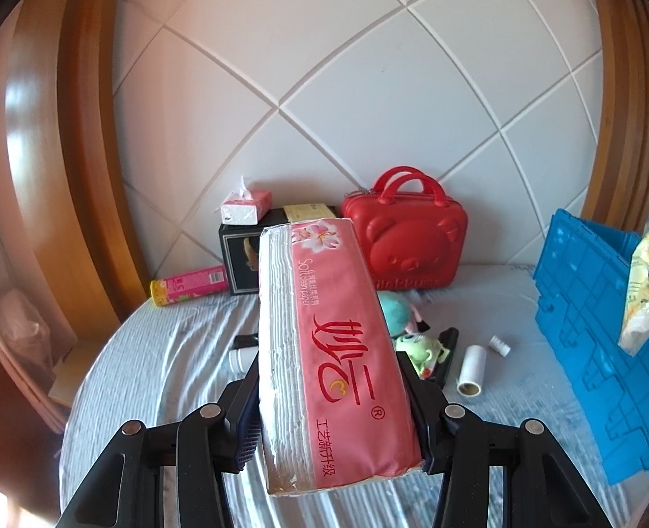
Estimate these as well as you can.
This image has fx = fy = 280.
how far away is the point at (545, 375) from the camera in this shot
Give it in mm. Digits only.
441
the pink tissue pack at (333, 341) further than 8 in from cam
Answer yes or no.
no
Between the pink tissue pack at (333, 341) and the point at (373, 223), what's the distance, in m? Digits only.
0.511
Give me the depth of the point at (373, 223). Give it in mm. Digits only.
577
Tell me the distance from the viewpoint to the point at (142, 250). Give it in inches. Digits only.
29.6
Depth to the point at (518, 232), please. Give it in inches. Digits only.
31.1
